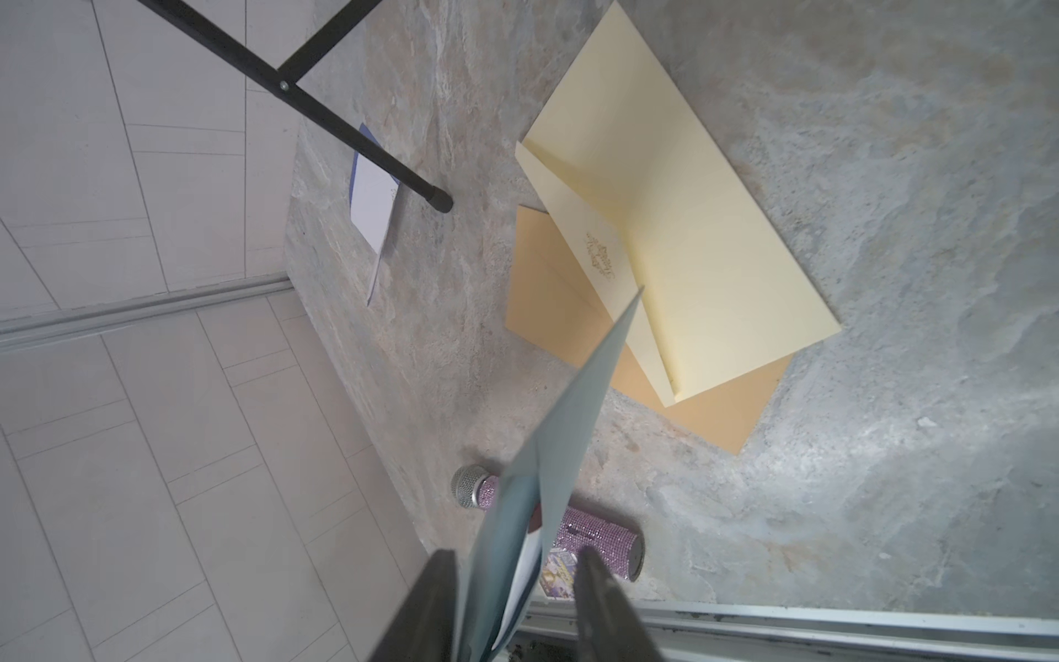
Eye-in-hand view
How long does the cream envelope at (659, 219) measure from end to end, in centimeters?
22
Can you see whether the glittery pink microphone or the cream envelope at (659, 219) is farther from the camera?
glittery pink microphone
